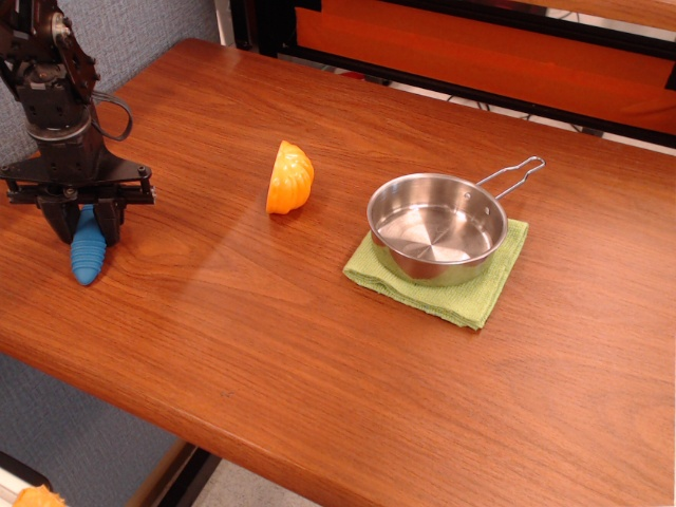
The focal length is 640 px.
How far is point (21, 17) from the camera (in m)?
0.331
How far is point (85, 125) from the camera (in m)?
0.413
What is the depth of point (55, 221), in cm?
46.5
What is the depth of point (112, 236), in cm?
48.2
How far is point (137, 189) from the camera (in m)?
0.466
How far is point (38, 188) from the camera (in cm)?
45.1
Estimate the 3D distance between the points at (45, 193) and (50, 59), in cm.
12.5
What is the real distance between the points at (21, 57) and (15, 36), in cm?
3.4
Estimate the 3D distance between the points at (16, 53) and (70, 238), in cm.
16.9
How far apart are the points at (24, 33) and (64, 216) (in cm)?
16.8
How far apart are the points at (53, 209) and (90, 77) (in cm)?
10.3
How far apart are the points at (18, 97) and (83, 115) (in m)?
0.039
